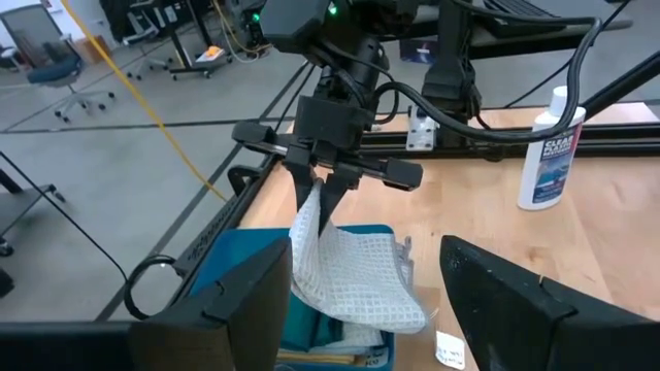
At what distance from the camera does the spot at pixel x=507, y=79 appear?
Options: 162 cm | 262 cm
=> 262 cm
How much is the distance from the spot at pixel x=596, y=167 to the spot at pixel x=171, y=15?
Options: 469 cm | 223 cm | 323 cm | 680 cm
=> 469 cm
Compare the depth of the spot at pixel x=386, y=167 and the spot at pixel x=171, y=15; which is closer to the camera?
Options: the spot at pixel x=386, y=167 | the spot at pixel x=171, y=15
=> the spot at pixel x=386, y=167
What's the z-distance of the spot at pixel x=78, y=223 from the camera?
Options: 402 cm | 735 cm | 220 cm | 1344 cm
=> 220 cm
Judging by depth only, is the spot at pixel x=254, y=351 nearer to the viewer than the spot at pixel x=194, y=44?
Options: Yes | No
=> Yes
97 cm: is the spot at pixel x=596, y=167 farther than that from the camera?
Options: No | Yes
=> No
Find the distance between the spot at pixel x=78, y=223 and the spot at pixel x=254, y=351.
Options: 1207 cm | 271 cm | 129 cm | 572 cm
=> 271 cm
